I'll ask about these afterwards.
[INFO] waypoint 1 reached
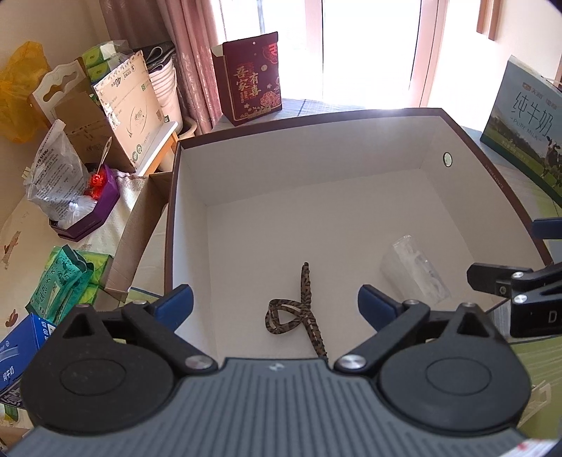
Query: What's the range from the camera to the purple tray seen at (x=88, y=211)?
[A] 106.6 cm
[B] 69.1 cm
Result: B
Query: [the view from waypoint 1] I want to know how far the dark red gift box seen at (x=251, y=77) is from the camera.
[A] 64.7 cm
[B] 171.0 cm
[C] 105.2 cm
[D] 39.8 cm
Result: D
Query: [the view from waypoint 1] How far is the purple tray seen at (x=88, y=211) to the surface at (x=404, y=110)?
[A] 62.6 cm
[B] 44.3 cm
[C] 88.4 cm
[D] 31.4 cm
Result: C
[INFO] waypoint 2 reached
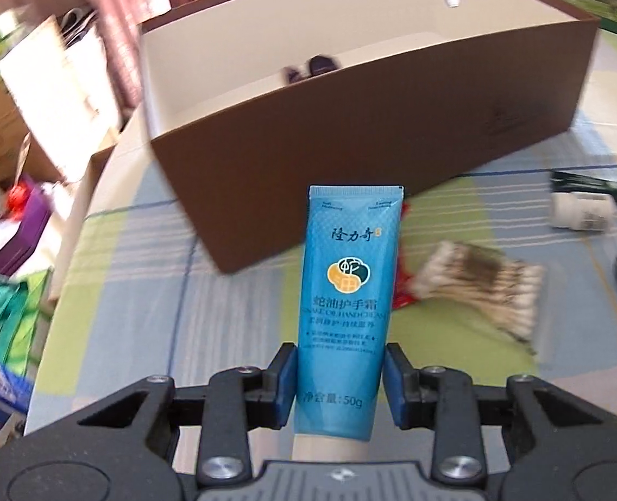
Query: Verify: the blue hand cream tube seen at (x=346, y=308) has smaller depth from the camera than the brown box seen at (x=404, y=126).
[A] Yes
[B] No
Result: A
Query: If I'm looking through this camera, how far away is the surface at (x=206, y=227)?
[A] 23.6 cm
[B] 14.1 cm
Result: A
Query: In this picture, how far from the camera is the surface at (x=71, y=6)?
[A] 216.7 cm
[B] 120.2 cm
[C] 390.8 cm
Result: B
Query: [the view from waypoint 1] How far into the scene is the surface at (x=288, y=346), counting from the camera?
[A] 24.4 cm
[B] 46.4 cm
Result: A
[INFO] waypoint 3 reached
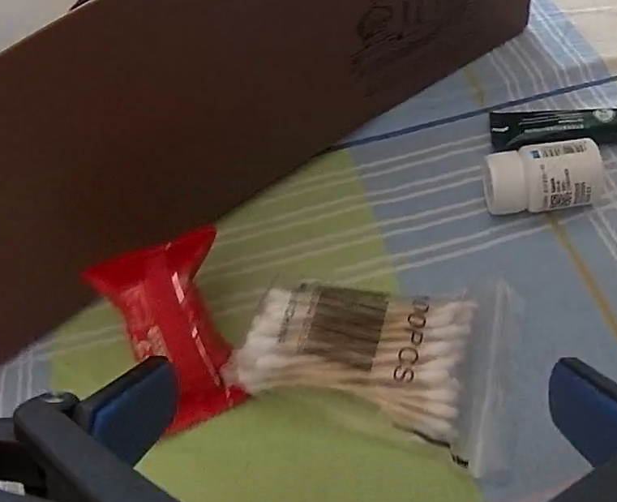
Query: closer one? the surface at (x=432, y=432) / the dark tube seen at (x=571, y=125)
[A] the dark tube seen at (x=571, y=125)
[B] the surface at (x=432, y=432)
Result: B
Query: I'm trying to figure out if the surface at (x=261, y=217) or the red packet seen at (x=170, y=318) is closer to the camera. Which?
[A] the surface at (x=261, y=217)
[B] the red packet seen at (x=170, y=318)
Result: B
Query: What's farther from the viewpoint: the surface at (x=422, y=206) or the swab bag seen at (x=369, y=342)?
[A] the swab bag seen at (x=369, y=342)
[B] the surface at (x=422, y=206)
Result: B
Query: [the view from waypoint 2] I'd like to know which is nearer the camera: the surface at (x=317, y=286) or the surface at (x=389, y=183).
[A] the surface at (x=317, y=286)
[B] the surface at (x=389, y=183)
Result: A
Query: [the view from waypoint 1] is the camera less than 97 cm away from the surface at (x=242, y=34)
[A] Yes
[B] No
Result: B
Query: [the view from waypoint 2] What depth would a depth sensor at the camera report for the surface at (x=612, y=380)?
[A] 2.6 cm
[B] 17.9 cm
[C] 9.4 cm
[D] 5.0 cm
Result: B
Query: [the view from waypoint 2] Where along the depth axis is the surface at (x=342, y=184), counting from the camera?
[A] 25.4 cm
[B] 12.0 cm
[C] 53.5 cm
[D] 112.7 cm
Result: A
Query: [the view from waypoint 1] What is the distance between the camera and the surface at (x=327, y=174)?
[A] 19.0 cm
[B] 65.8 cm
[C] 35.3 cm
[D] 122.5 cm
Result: C
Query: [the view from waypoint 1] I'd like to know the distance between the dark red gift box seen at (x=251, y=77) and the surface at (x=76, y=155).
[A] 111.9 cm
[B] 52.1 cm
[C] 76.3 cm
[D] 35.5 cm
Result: C
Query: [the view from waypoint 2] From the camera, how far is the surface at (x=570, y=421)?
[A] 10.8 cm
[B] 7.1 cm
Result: B
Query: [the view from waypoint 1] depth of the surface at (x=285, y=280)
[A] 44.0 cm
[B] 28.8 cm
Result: B
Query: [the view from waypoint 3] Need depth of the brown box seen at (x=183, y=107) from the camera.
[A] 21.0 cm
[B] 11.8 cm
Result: A
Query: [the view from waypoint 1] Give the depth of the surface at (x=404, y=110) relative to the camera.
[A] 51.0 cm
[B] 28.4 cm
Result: B
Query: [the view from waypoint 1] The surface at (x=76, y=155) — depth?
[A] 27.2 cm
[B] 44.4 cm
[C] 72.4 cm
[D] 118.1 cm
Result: C
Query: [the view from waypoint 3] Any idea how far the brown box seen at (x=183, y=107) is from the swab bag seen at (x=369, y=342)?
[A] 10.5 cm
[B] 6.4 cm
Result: A
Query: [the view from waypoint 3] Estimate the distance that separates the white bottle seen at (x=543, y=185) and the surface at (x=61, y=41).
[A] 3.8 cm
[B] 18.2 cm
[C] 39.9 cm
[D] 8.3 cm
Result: B
